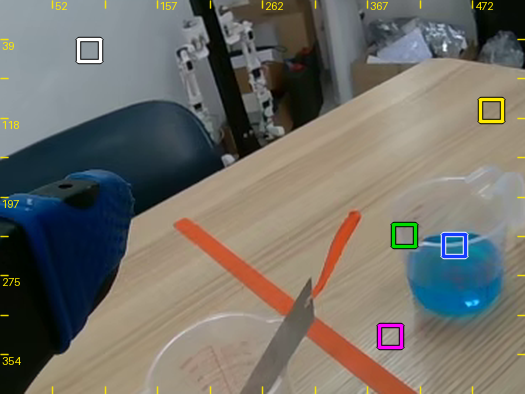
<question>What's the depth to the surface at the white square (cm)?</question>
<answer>175.5cm</answer>
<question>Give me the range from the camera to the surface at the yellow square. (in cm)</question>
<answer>73.2cm</answer>
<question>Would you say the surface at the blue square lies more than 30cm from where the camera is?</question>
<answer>yes</answer>
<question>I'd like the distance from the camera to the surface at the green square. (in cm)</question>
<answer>45.3cm</answer>
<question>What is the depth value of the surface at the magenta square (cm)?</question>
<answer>44.9cm</answer>
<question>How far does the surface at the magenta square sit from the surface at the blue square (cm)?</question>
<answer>10.0cm</answer>
